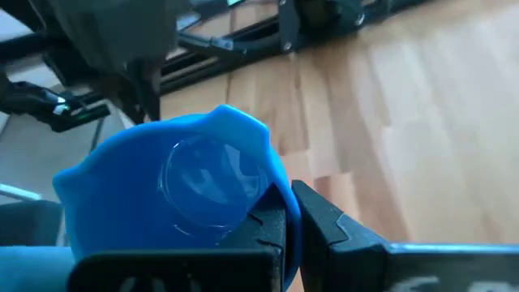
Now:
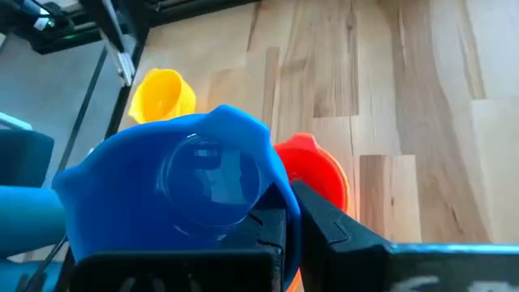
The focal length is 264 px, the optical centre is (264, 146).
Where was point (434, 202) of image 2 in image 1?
[367, 203]
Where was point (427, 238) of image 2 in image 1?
hidden
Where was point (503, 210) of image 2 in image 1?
[410, 201]
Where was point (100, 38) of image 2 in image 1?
[108, 113]
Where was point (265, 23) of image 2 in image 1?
[236, 88]
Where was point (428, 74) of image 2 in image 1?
[353, 113]
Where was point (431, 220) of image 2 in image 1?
[366, 217]
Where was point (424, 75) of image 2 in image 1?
[350, 114]
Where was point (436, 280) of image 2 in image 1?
on the gripper
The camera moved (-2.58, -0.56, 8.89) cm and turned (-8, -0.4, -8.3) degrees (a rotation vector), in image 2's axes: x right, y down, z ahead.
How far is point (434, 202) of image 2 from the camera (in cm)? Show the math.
In image 1: (367, 203)
Lens distortion: small
Without the rotation = (367, 203) rotated by (8, 0.4, 8.3) degrees = (360, 180)
Disparity in x = 360 − 434 = -74 px
Pixels from centre = 360 − 264 = 96 px
Depth = (focal length × move right − pixels from centre × move ahead) / disparity = (264 × (-2.58) − 96 × 8.89) / (-74) = (-681.12 − 853.44) / (-74) = -1534.56 / (-74) = 20.7 cm
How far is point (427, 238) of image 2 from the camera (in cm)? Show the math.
In image 1: hidden, so can't triangulate
Depth by eye ≈ 19.6 cm
